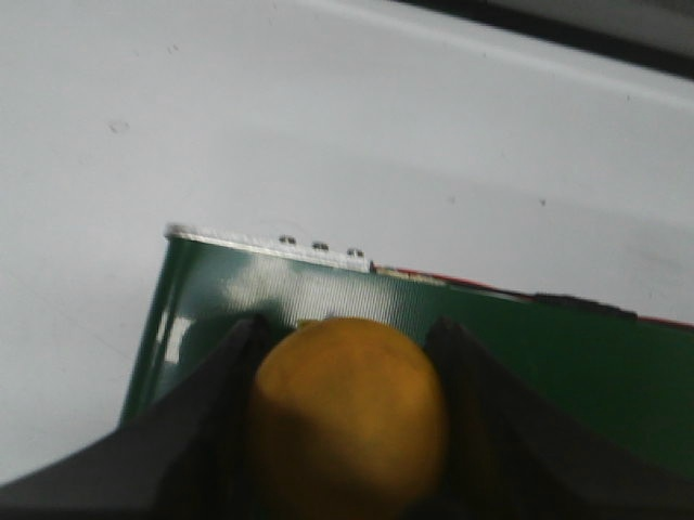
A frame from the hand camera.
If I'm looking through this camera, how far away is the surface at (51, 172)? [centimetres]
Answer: 26.2 cm
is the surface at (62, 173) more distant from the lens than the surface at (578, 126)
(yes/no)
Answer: No
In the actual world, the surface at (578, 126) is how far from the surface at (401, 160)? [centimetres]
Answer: 11.5 cm
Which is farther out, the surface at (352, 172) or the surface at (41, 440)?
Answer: The surface at (352, 172)
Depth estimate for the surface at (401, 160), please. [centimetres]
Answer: 29.8 cm
